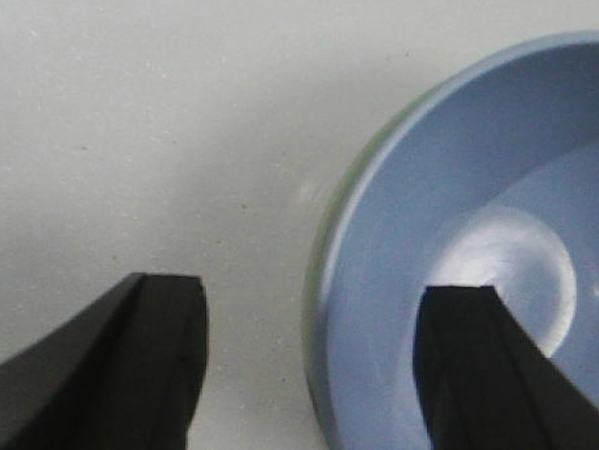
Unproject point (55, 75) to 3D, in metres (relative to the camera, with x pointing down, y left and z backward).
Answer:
(-0.047, 0.076, -0.202)

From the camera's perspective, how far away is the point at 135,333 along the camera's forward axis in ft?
0.328

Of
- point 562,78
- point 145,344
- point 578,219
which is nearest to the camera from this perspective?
point 145,344

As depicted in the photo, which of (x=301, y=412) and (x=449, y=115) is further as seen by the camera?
(x=301, y=412)

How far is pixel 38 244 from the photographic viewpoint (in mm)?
204

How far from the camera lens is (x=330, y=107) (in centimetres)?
20.9

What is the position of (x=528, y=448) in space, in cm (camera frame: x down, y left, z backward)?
(2.6, -2.7, -7.9)

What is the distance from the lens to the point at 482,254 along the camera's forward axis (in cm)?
20.0

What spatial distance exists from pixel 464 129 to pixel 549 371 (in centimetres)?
9.1

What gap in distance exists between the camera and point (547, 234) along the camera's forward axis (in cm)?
20.2

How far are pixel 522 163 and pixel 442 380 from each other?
0.111 meters

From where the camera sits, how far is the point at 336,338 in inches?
5.93

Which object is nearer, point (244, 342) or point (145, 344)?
point (145, 344)

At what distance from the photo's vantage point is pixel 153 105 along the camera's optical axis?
8.08 inches

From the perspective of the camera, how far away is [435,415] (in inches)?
3.78

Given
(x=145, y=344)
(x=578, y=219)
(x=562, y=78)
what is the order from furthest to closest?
(x=578, y=219)
(x=562, y=78)
(x=145, y=344)

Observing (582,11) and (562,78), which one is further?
(582,11)

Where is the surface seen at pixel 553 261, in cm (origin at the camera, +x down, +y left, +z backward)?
(1.1, -8.0, -20.3)

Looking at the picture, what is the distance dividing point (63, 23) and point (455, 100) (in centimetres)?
12.6

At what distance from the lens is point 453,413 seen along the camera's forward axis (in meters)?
0.087

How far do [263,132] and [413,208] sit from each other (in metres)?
0.058

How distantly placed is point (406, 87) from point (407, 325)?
0.078 meters
